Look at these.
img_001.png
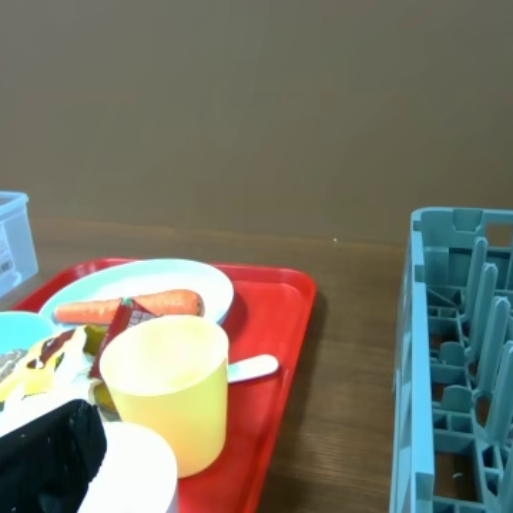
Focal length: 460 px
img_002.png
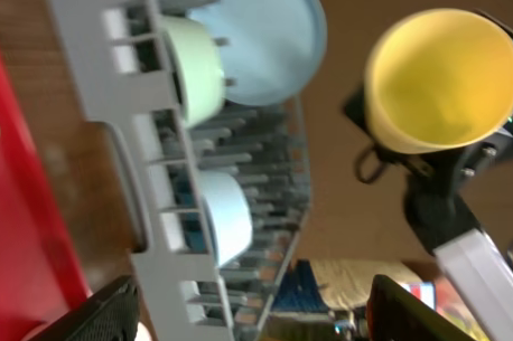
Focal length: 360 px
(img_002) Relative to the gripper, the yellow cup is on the right.
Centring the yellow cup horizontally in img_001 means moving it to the right.
